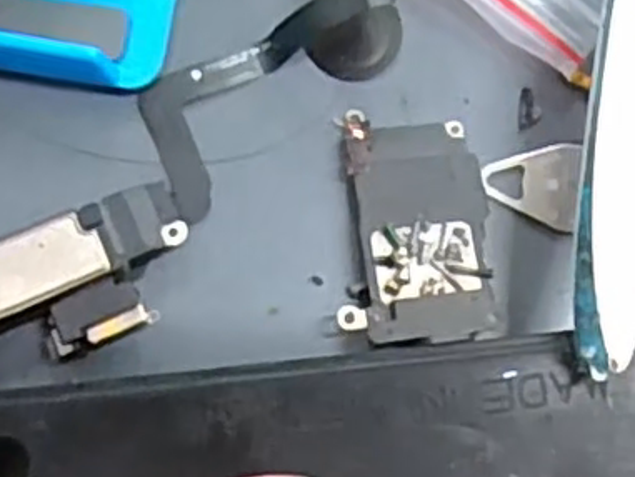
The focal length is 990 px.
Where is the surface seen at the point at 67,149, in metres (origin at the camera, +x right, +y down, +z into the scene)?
(-0.037, -0.013, 0.152)

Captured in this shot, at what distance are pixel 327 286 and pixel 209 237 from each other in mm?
19

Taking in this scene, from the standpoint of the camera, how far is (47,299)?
0.459 ft

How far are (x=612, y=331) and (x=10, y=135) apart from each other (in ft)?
0.301

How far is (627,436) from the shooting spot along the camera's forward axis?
127mm

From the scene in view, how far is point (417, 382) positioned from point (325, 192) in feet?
0.117

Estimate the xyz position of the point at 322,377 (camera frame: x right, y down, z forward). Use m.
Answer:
(0.001, 0.018, 0.129)

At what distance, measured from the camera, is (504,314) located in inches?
5.51

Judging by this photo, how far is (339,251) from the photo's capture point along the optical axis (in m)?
0.149

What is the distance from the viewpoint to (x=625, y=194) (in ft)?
0.423

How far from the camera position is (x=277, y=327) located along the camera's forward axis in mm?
146

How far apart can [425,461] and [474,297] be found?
26 mm

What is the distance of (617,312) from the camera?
0.408 ft

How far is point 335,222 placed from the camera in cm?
14.9

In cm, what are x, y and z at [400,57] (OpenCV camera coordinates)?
(1.3, -2.9, 15.7)

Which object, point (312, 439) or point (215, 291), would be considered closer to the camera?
point (312, 439)

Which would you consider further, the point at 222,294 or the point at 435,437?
the point at 222,294

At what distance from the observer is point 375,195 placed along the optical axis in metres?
0.146

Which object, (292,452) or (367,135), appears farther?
(367,135)

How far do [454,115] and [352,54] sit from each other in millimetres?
19
